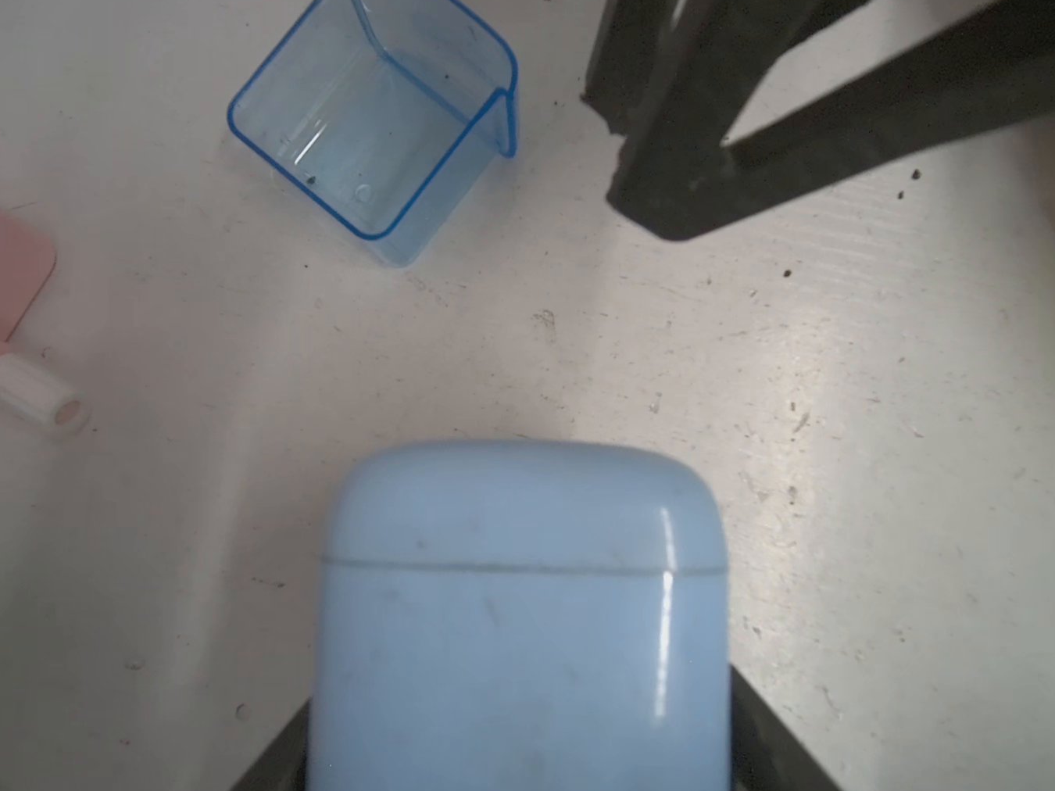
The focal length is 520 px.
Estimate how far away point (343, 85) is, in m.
0.16
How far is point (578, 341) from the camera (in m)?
0.15
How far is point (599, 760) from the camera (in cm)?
6.5
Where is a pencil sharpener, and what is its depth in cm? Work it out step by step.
Location: (523, 608)
Opposite edges: (319, 627), (727, 627)
Size in pixels = 727 - 319 = 408 px
Actual size ≈ 5.5 cm
Depth = focal length * actual size / size in pixels = 520 * 5.5 / 408 = 7.0 cm
